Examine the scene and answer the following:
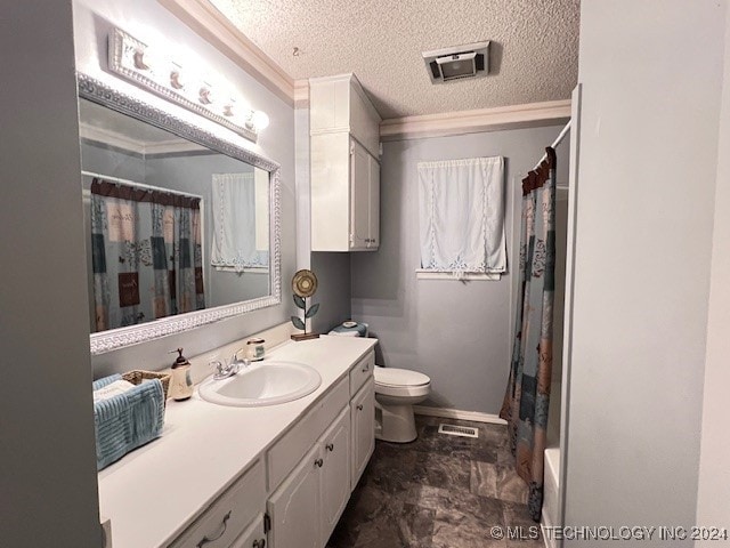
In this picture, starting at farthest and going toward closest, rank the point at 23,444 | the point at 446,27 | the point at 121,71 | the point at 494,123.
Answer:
the point at 494,123 > the point at 446,27 > the point at 121,71 > the point at 23,444

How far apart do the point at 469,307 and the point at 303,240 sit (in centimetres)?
140

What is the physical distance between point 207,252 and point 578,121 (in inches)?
58.4

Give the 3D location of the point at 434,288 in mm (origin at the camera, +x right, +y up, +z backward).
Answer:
(559, -116, -2791)

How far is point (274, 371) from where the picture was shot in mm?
1622

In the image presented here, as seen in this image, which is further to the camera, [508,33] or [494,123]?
[494,123]

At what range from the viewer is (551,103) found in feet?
7.83

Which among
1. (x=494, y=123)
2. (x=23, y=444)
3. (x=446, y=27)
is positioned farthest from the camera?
(x=494, y=123)

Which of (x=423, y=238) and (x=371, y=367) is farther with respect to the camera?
(x=423, y=238)

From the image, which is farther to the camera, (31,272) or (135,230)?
(135,230)

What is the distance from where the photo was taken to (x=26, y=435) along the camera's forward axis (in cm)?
37

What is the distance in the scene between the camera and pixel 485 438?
8.17 feet

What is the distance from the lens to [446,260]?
273 centimetres

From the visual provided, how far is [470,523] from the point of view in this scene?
1.73 meters

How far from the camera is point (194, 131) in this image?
1425 millimetres

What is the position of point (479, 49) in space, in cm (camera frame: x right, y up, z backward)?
(59, 115, -176)

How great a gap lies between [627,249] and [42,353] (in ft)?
3.51

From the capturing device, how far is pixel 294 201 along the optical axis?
2.20 m

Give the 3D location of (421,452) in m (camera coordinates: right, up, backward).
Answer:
(0.38, -1.20, -2.31)

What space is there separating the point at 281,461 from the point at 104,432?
484mm

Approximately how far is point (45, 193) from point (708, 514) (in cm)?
108

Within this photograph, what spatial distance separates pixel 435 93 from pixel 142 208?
1.88 meters

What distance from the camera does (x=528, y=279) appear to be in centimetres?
208
